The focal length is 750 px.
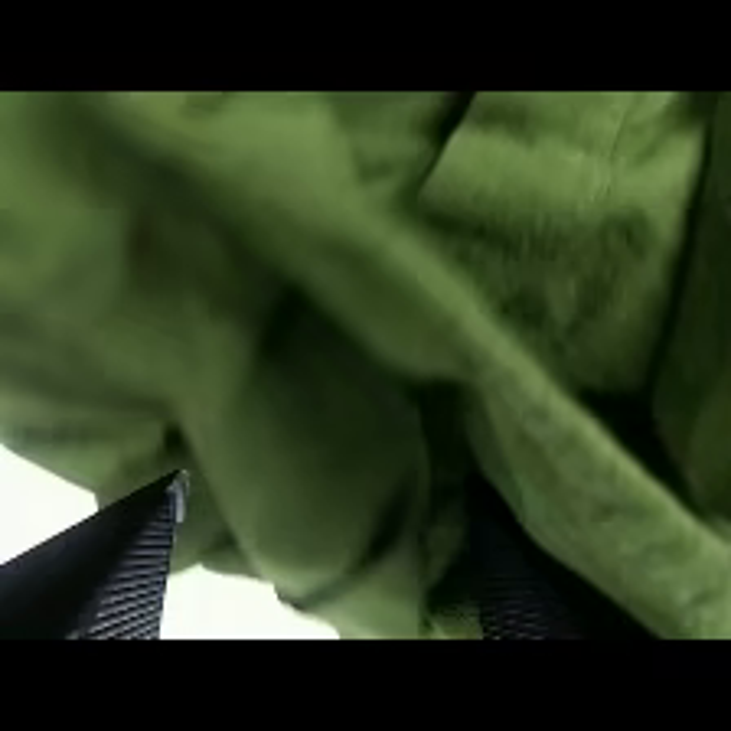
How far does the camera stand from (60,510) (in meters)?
0.206

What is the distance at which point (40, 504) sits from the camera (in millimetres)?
203

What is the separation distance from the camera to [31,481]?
20.1cm

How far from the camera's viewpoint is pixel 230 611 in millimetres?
227
